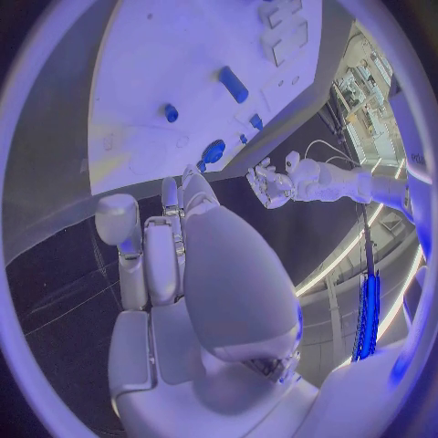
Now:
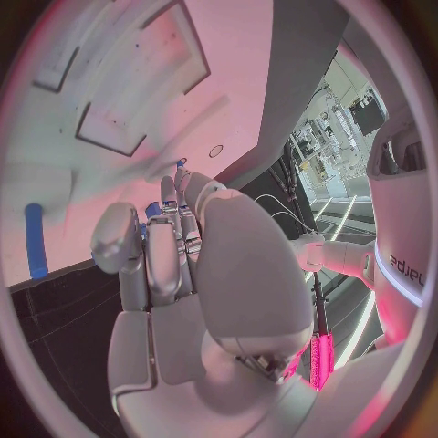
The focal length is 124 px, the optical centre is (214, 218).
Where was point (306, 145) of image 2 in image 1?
[350, 95]
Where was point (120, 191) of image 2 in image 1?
[249, 95]
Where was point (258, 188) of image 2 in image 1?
[310, 134]
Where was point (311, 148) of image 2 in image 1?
[356, 98]
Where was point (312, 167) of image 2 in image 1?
[359, 120]
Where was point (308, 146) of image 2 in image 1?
[353, 96]
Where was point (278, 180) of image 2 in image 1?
[328, 123]
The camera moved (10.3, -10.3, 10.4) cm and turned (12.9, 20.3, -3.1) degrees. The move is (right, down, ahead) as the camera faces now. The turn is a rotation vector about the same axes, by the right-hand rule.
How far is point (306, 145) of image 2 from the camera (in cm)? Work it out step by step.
Match in image 1: (350, 95)
Lens distortion: too large to triangulate
Estimated depth ≈ 265.7 cm
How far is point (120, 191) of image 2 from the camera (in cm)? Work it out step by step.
Match in image 1: (249, 95)
Lens distortion: too large to triangulate
Estimated depth ≈ 11.3 cm
